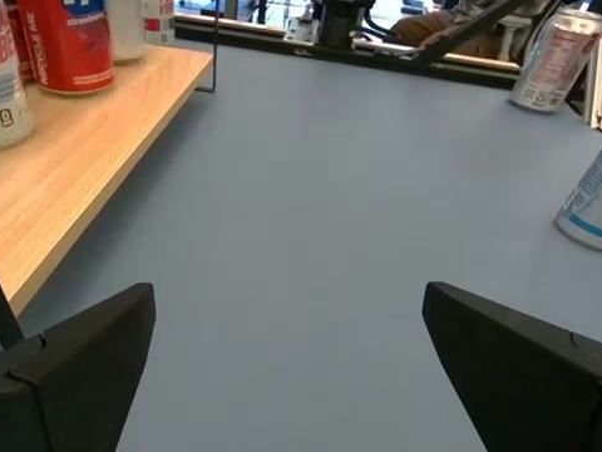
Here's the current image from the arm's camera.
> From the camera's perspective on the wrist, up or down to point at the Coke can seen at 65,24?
up
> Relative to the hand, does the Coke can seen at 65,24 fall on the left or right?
left
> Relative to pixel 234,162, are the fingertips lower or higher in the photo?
lower
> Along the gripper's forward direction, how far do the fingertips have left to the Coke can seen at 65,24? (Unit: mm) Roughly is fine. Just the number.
255
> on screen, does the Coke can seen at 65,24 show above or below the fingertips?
above
